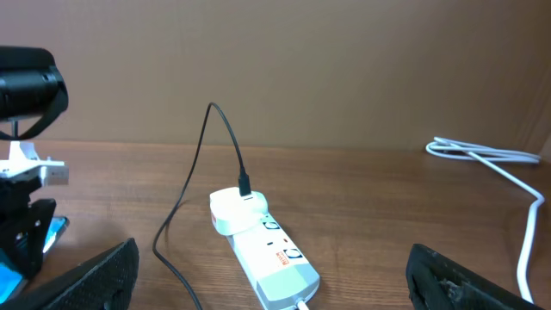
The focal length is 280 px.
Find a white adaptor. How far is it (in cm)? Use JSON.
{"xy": [281, 275], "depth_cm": 28.5}
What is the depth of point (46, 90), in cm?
27.2
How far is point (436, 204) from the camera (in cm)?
44.1
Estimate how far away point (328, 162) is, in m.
0.571
